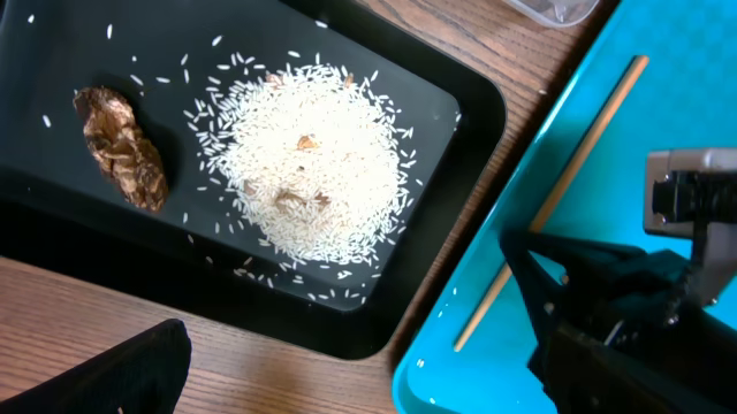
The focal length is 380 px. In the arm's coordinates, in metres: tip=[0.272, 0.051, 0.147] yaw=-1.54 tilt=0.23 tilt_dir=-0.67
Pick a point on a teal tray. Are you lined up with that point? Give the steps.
Teal tray: pixel (676, 113)
Going straight down, the gripper lands at: (333, 198)
Error right in the picture ≈ 0.240 m
Error up in the picture ≈ 0.053 m
Picture right, in the arm's axes = (cos(yaw), sin(yaw)) = (cos(-1.54), sin(-1.54)) = (0.031, -1.000)
Picture up, in the arm's axes = (-sin(yaw), cos(yaw)) = (1.000, 0.031)
Move = error right × picture right + error up × picture up = 0.240 × (0.031, -1.000) + 0.053 × (1.000, 0.031) = (0.060, -0.238) m
New position = tip + move = (0.272, 0.051) + (0.060, -0.238) = (0.332, -0.187) m
Length of the move = √(0.060² + (-0.238)²) = 0.245 m
Lined up (within 0.02 m)? 0.245 ≥ 0.02, so no
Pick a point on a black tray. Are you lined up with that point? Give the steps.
Black tray: pixel (75, 231)
Going straight down, the gripper lands at: (333, 198)
Error right in the picture ≈ -0.153 m
Error up in the picture ≈ -0.016 m
Picture right, in the arm's axes = (cos(yaw), sin(yaw)) = (cos(-1.54), sin(-1.54)) = (0.031, -1.000)
Picture up, in the arm's axes = (-sin(yaw), cos(yaw)) = (1.000, 0.031)
Move = error right × picture right + error up × picture up = -0.153 × (0.031, -1.000) + (-0.016) × (1.000, 0.031) = (-0.021, 0.153) m
New position = tip + move = (0.272, 0.051) + (-0.021, 0.153) = (0.251, 0.204) m
Length of the move = √((-0.021)² + 0.153²) = 0.154 m
Lined up (within 0.02 m)? 0.154 ≥ 0.02, so no
